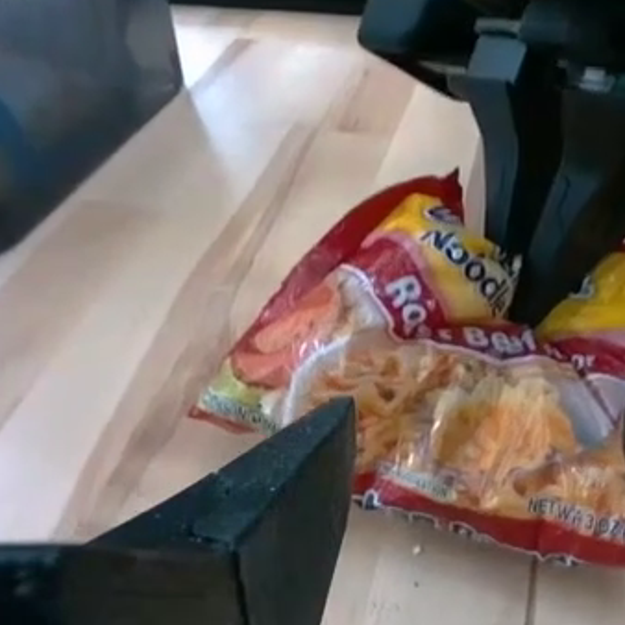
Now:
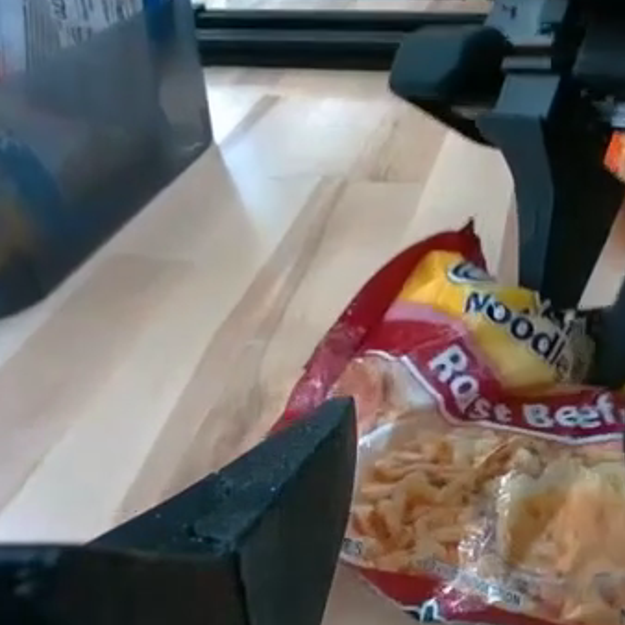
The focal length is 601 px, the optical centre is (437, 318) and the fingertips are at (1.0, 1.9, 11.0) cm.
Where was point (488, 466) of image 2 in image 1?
[429, 380]
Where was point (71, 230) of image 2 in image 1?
[41, 176]
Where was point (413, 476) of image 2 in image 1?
[365, 387]
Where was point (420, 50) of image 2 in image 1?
[386, 7]
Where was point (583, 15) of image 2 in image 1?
out of view
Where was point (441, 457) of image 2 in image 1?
[389, 370]
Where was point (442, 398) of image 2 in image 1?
[393, 320]
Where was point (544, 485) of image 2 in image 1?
[475, 398]
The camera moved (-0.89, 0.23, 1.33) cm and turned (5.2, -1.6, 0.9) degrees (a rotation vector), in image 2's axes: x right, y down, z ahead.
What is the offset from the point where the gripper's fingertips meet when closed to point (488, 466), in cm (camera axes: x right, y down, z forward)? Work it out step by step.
Same point in image 1: (429, 380)
Lens distortion: small
Corrected for the turn = (429, 380) rotated by (-5.2, 1.6, -0.9) degrees = (447, 436)
Disparity in x = 447 - 488 = -41 px
Pixels from centre = 447 - 437 = 10 px
Depth = (focal length * move right - pixels from centre * move ahead) / disparity = (601 * (-0.89) - 10 * 1.33) / (-41) = (-534.89 - 13.3) / (-41) = -548.19 / (-41) = 13.4 cm
Right of the camera = (x - centre x) * depth / focal length = (488 - 437) * 13.4 / 601 = 1.1 cm
Down from the camera = (y - centre y) * depth / focal length = (466 - 318) * 13.4 / 601 = 3.3 cm
From the fingertips = (right, down, depth) - fingertips = (1.1, 3.3, 13.4) - (1.0, 1.9, 11.0) = (0.1, 1.4, 2.4) cm
If I closed now, would that point be between the fingertips? no
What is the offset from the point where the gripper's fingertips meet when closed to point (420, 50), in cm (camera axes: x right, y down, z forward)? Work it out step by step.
Same point in image 1: (386, 7)
Lens distortion: small, but the point shifts too little to triangulate reliably
Estimated depth: about 20.1 cm
Right of the camera = (x - centre x) * depth / focal length = (420 - 437) * 20.1 / 601 = -0.6 cm
Down from the camera = (y - centre y) * depth / focal length = (50 - 318) * 20.1 / 601 = -9.0 cm
From the fingertips = (right, down, depth) - fingertips = (-0.6, -9.0, 20.1) - (1.0, 1.9, 11.0) = (-1.6, -10.9, 9.1) cm
If I closed now, would that point be between the fingertips? no
